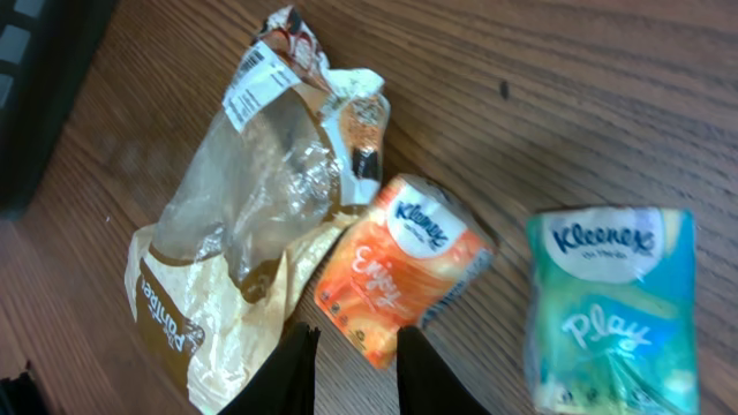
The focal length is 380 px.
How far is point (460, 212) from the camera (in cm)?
16.0
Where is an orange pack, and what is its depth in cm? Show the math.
Pixel: (416, 248)
Edge pixels: (337, 325), (460, 203)
Span in the image = sqrt((460 - 337)^2 + (325 - 203)^2) = 173 px
Physical span: about 7.7 cm
Depth = focal length * physical span / span in the image = 380 * 7.7 / 173 = 16.9 cm
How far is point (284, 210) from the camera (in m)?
0.177
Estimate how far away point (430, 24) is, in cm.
18.6
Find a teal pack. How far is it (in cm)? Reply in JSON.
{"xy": [611, 356], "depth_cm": 12.4}
